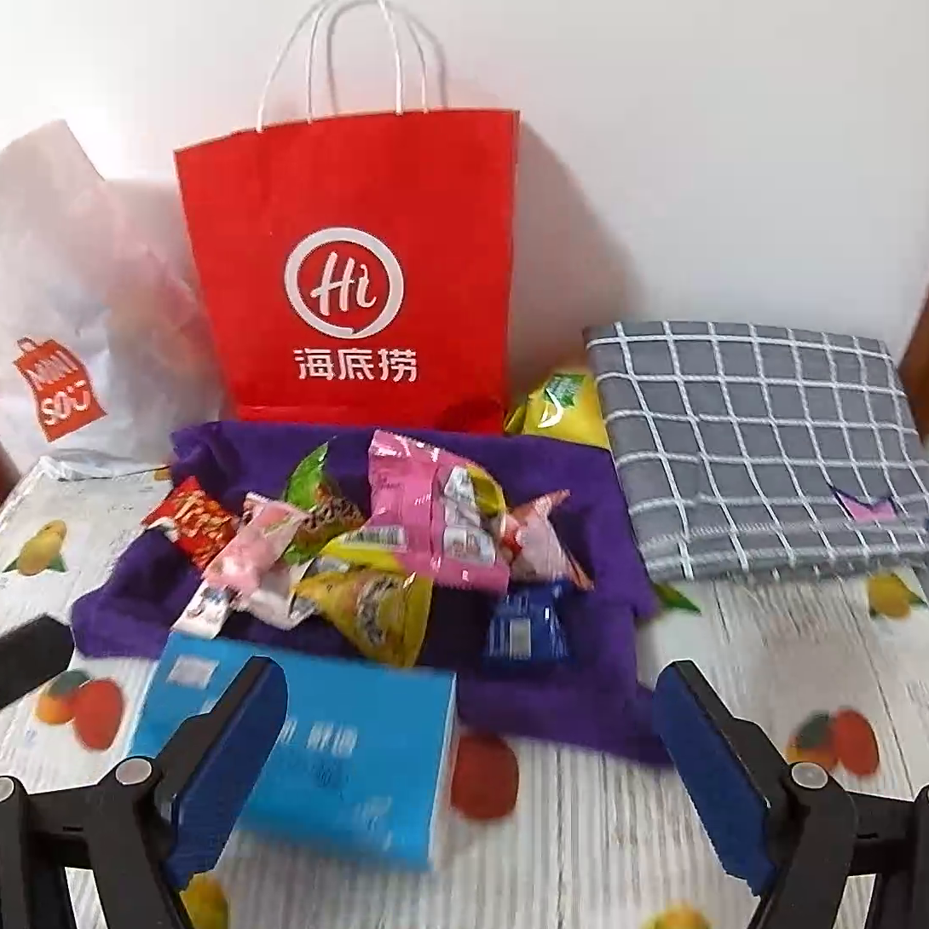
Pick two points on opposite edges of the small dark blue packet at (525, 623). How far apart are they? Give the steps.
Real size ~ 4.1 cm
Endpoints: (490, 623), (561, 623)
Size in pixels = 561 - 490 = 71 px
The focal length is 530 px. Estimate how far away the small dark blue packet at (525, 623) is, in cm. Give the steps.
Depth = focal length * real size / size in pixels = 530 * 4.1 / 71 = 30.6 cm
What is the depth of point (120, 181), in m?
0.328
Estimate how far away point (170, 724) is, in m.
0.207
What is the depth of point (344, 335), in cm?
35.2
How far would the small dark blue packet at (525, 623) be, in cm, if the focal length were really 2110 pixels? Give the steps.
Depth = focal length * real size / size in pixels = 2110 * 4.1 / 71 = 121.8 cm
